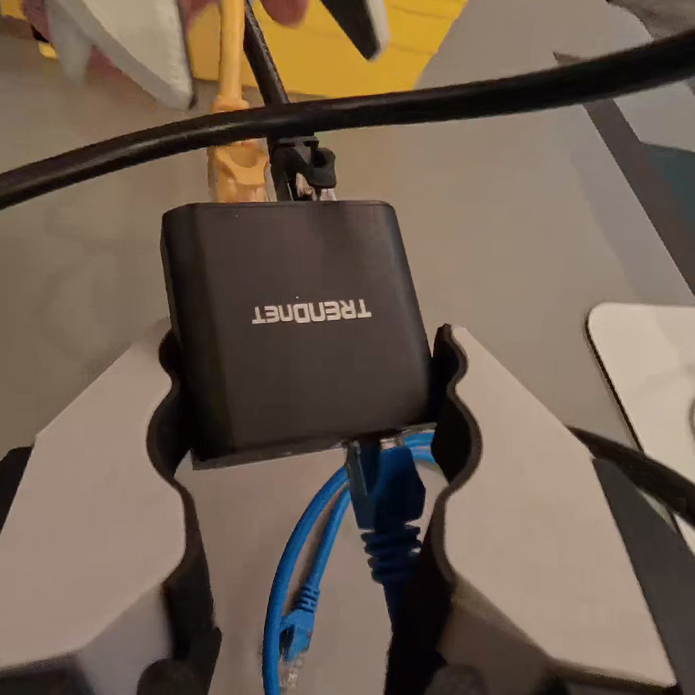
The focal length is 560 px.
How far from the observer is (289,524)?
254mm

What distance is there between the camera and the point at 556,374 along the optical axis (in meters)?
0.366

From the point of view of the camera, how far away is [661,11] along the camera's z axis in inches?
114.13

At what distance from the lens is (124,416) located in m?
0.094

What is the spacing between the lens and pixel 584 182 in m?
0.503

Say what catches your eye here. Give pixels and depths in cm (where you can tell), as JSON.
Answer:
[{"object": "black switch", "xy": [294, 326], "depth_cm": 10.9}, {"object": "blue cord", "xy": [387, 493]}, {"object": "black cord", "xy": [301, 167]}, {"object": "loose blue plug", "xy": [294, 645], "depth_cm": 21.9}, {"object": "yellow cord", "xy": [235, 174]}]

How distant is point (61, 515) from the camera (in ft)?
0.244

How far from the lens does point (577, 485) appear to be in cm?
8.6

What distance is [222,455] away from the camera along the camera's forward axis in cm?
9.9
